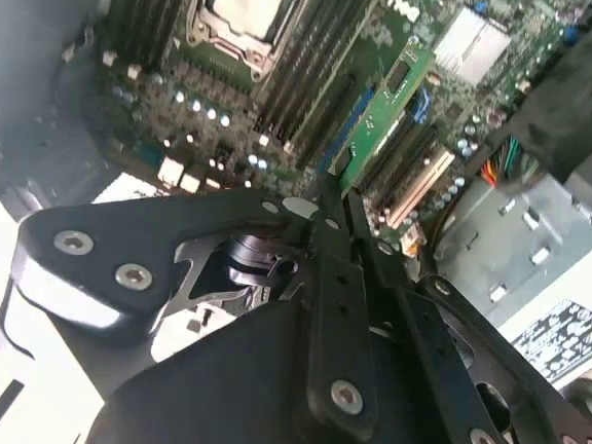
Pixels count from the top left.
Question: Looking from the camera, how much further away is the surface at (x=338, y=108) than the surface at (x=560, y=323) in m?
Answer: The surface at (x=338, y=108) is 0.081 m farther back.

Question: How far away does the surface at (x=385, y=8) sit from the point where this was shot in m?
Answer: 0.294 m from the camera.

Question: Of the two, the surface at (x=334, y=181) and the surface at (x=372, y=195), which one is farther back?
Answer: That's the surface at (x=372, y=195).

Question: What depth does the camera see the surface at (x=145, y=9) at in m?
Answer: 0.307 m or so.

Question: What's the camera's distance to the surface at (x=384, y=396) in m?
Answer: Roughly 0.077 m from the viewpoint.

